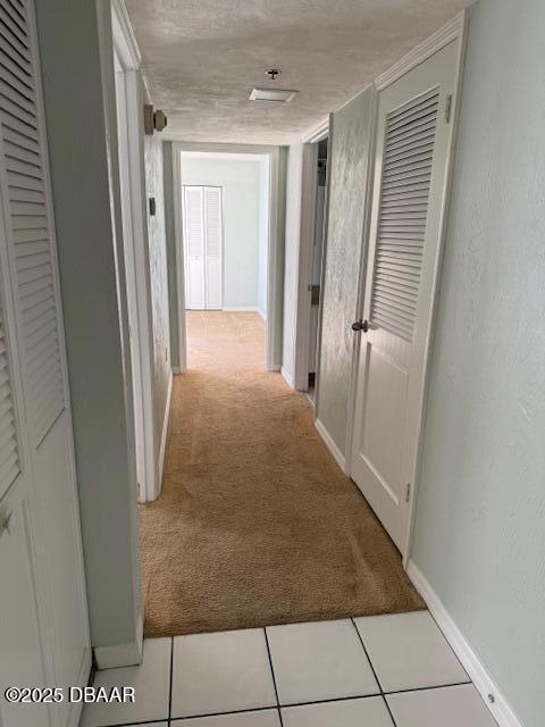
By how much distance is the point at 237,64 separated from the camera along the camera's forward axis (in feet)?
6.75

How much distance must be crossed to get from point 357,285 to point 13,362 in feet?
6.44

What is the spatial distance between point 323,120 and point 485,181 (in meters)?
2.00

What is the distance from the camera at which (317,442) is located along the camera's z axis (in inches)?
130

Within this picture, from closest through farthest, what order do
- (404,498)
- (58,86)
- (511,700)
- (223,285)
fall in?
(58,86)
(511,700)
(404,498)
(223,285)

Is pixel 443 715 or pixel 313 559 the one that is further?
pixel 313 559

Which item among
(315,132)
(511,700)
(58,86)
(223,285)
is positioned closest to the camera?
(58,86)

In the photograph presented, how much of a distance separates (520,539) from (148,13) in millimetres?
1967

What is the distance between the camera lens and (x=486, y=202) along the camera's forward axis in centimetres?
150

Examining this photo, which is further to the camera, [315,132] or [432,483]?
[315,132]

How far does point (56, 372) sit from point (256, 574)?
1.26 meters

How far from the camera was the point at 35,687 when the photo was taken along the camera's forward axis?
1.04 m

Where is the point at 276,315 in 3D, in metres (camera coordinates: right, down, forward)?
(0.04, -0.46, 4.71)

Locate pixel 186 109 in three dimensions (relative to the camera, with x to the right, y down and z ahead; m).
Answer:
(-0.51, -1.52, 2.95)

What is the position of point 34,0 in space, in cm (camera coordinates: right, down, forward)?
(-54, -83, 112)

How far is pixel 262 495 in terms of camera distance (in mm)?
2650

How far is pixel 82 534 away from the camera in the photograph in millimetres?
1492

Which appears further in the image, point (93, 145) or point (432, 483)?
point (432, 483)

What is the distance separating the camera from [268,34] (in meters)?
1.74

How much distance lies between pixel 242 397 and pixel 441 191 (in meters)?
2.64

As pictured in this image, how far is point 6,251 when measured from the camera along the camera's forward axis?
927mm

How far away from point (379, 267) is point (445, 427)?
91cm

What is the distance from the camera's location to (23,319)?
40.3 inches
